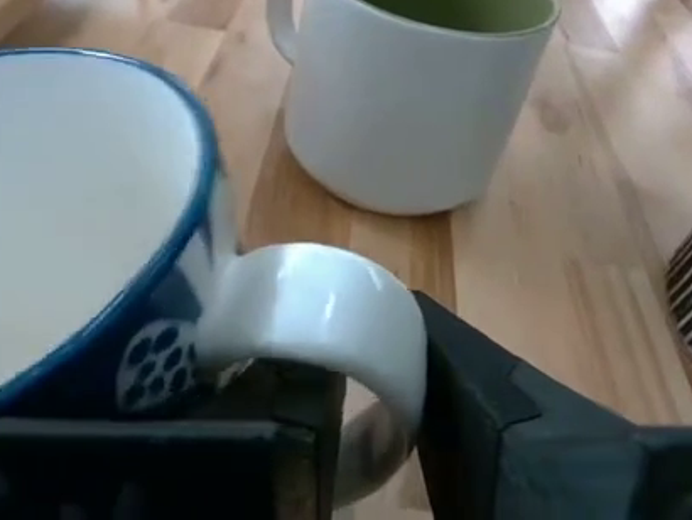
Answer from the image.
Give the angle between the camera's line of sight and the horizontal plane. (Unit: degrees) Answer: approx. 50°
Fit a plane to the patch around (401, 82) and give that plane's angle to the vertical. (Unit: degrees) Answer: approx. 0°
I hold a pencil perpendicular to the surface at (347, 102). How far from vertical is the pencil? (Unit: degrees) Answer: approx. 90°
